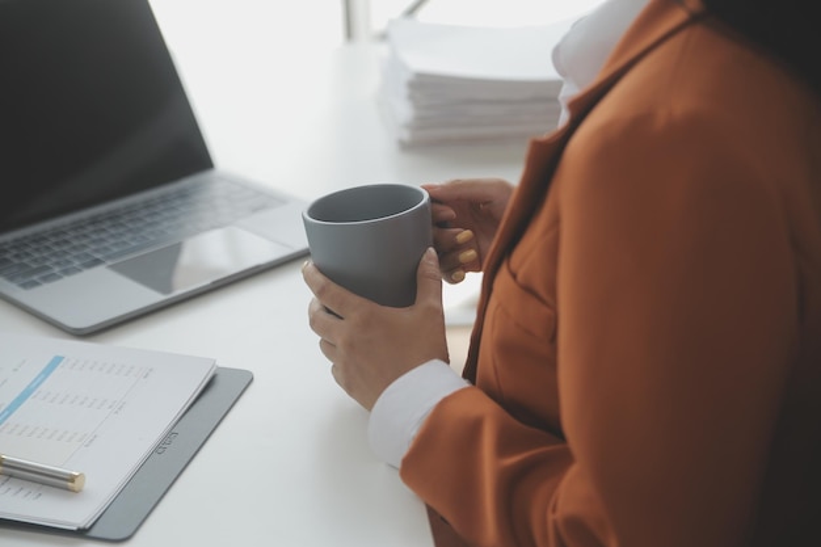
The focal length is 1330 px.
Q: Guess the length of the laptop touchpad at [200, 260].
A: It measures roughly 0.150 m.
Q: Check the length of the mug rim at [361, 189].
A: It comes to about 0.086 m.
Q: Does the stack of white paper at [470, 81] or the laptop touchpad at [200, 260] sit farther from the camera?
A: The stack of white paper.
